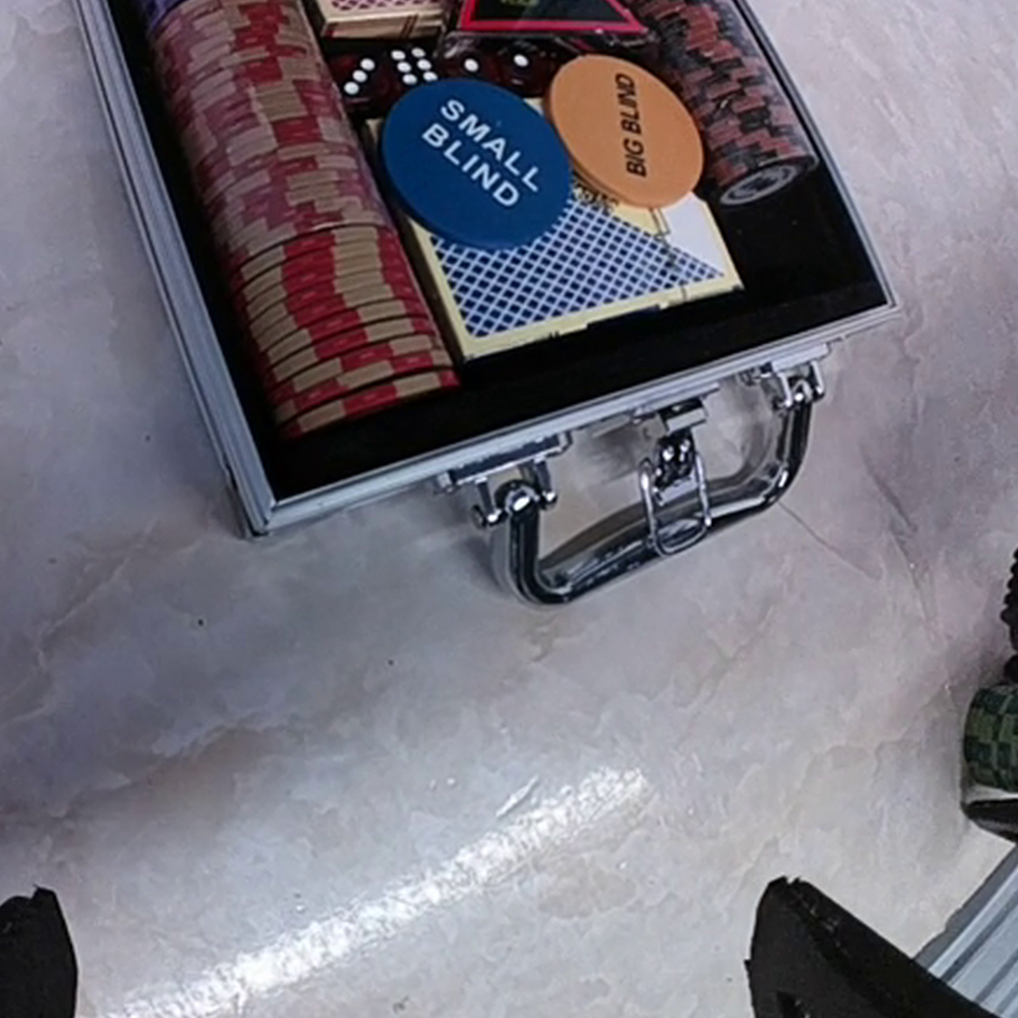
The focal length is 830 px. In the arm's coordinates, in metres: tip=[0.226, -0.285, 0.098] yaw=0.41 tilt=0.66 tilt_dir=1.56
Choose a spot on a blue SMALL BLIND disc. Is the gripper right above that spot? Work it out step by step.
Blue SMALL BLIND disc: pixel (476, 162)
Spot straight below the gripper: (284, 813)
Offset right in the picture ~ 0.040 m
Offset up in the picture ~ 0.150 m
Picture right, in the arm's axes = (cos(yaw), sin(yaw)) = (cos(0.41), sin(0.41)) = (0.917, 0.399)
Picture up, in the arm's axes = (-sin(yaw), cos(yaw)) = (-0.399, 0.917)
Move = offset right * picture right + offset up * picture up = 0.040 * (0.917, 0.399) + 0.150 * (-0.399, 0.917) = (-0.023, 0.154) m
Goal = tip + move = (0.226, -0.285) + (-0.023, 0.154) = (0.203, -0.131) m
Distance to move = sqrt((-0.023)**2 + 0.154**2) = 0.156 m
Lined up (within 0.02 m)? 0.156 >= 0.02, so no
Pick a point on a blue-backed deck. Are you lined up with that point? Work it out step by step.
Blue-backed deck: pixel (583, 267)
Spot straight below the gripper: (284, 813)
Offset right in the picture ~ 0.070 m
Offset up in the picture ~ 0.128 m
Picture right, in the arm's axes = (cos(yaw), sin(yaw)) = (cos(0.41), sin(0.41)) = (0.917, 0.399)
Picture up, in the arm's axes = (-sin(yaw), cos(yaw)) = (-0.399, 0.917)
Move = offset right * picture right + offset up * picture up = 0.070 * (0.917, 0.399) + 0.128 * (-0.399, 0.917) = (0.013, 0.145) m
Goal = tip + move = (0.226, -0.285) + (0.013, 0.145) = (0.239, -0.140) m
Distance to move = sqrt(0.013**2 + 0.145**2) = 0.146 m
Lined up (within 0.02 m)? 0.146 >= 0.02, so no
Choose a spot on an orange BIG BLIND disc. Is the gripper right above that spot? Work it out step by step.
Orange BIG BLIND disc: pixel (626, 129)
Spot straight below the gripper: (284, 813)
Offset right in the picture ~ 0.085 m
Offset up in the picture ~ 0.170 m
Picture right, in the arm's axes = (cos(yaw), sin(yaw)) = (cos(0.41), sin(0.41)) = (0.917, 0.399)
Picture up, in the arm's axes = (-sin(yaw), cos(yaw)) = (-0.399, 0.917)
Move = offset right * picture right + offset up * picture up = 0.085 * (0.917, 0.399) + 0.170 * (-0.399, 0.917) = (0.010, 0.190) m
Goal = tip + move = (0.226, -0.285) + (0.010, 0.190) = (0.236, -0.095) m
Distance to move = sqrt(0.010**2 + 0.190**2) = 0.190 m
Lined up (within 0.02 m)? 0.190 >= 0.02, so no
